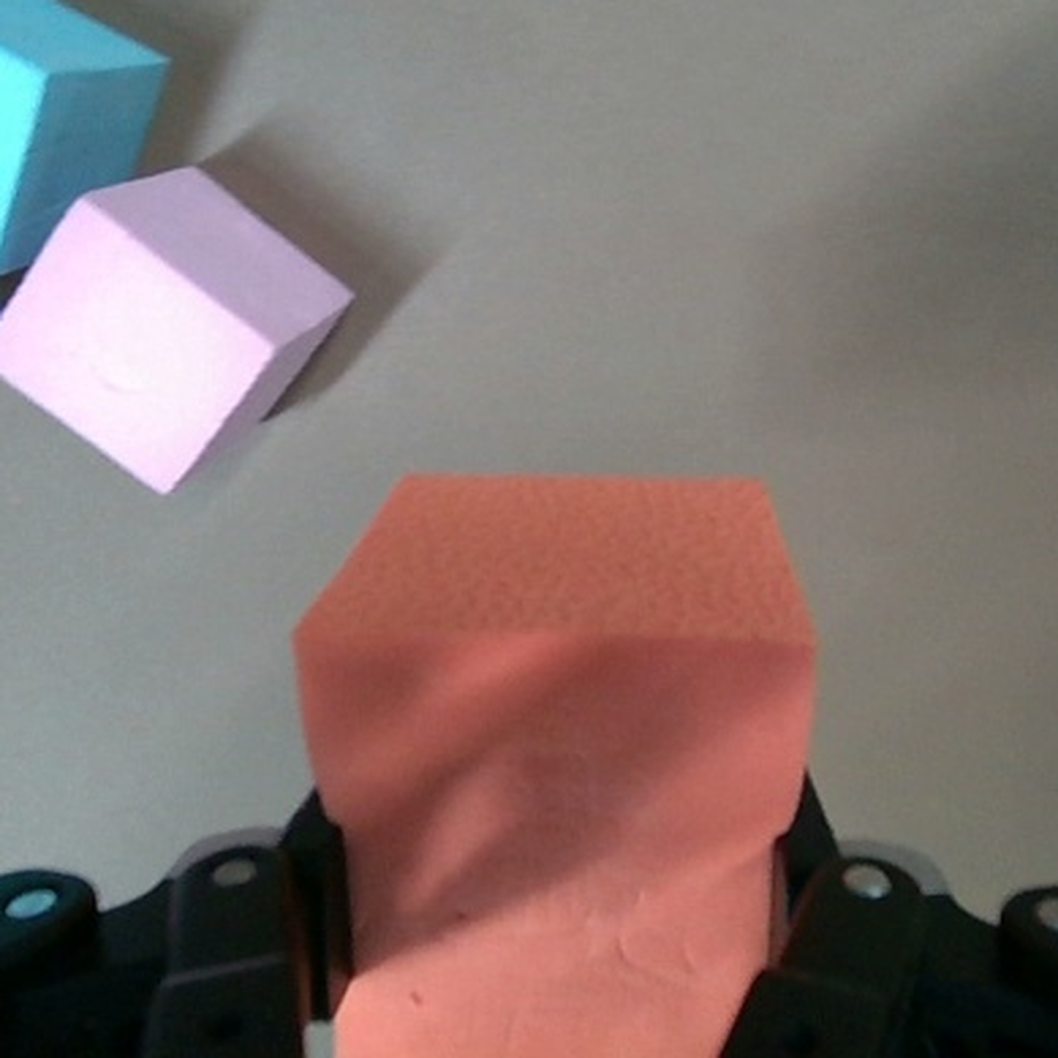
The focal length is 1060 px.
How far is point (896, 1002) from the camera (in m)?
0.093
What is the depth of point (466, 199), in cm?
31.9
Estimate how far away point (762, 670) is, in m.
0.121
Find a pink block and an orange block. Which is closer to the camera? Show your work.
Pink block: at (161, 322), depth: about 27.8 cm
Orange block: at (556, 670), depth: about 12.1 cm
Depths: 12.1 < 27.8
Closer: orange block
